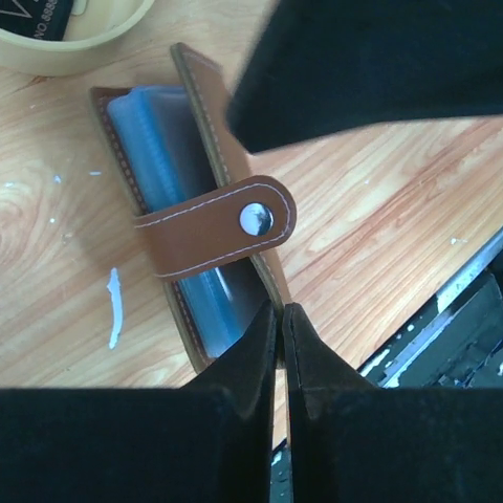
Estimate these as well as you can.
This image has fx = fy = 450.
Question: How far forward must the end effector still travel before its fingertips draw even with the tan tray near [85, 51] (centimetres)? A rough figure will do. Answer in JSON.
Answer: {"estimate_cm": 6}

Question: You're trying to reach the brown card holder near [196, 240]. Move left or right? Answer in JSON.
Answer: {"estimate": "left"}

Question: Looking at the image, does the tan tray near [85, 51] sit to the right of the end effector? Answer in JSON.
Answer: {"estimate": false}

